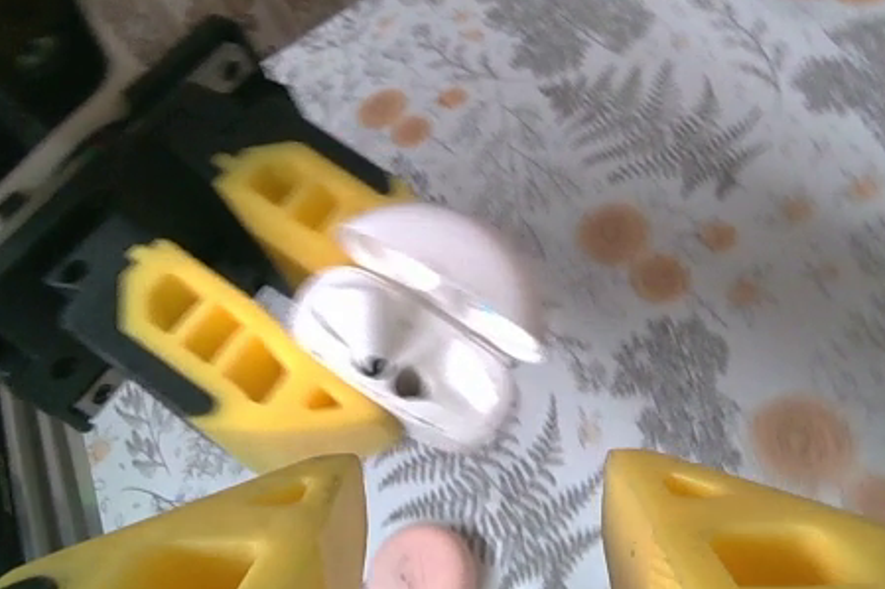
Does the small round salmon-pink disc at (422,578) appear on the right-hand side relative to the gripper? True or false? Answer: false
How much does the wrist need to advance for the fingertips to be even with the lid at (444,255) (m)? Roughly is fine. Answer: 0.06m
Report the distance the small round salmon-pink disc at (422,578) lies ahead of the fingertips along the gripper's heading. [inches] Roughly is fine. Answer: 6in
